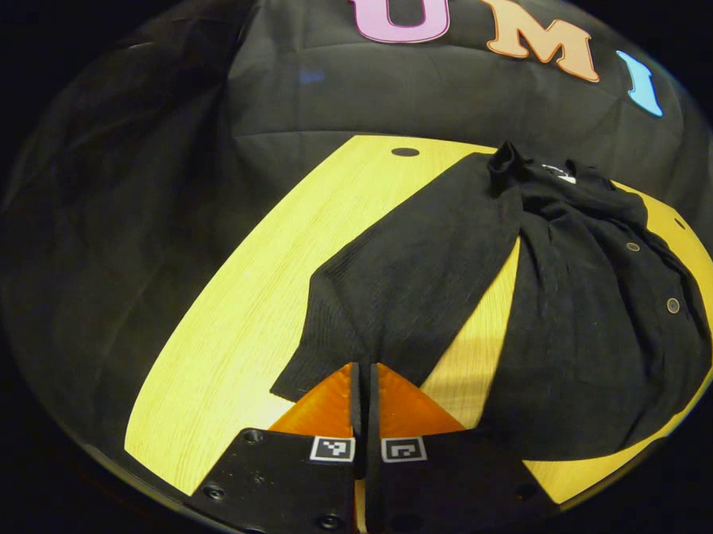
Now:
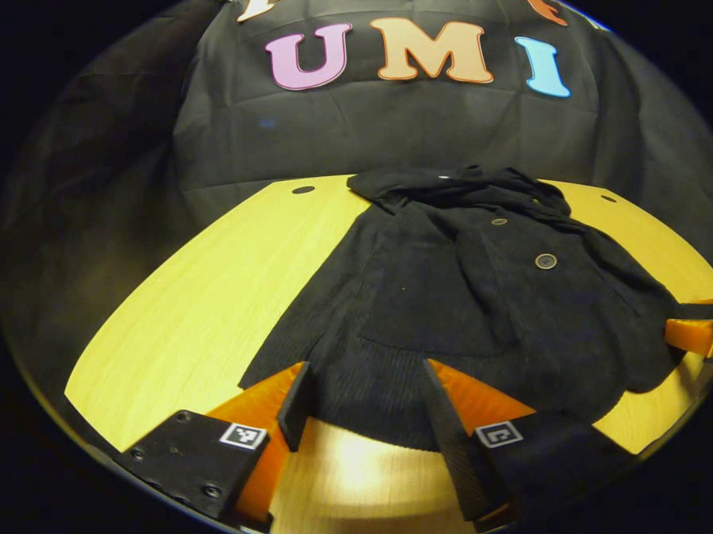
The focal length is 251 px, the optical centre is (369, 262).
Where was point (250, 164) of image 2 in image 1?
[322, 115]
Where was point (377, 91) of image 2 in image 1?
[481, 62]
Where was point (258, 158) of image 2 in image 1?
[333, 108]
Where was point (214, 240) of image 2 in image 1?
[316, 215]
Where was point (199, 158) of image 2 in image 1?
[258, 103]
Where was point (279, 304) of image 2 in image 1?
[479, 344]
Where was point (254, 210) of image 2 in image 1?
[356, 174]
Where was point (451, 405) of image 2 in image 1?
on the gripper
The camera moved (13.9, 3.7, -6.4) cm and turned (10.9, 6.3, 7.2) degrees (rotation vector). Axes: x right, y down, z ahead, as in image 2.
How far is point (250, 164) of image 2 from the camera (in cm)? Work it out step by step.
Same point in image 1: (322, 115)
Lens distortion: too large to triangulate
Depth by eye ≈ 68.8 cm
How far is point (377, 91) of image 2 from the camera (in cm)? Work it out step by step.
Same point in image 1: (481, 62)
Lens distortion: too large to triangulate
Depth by eye ≈ 56.0 cm
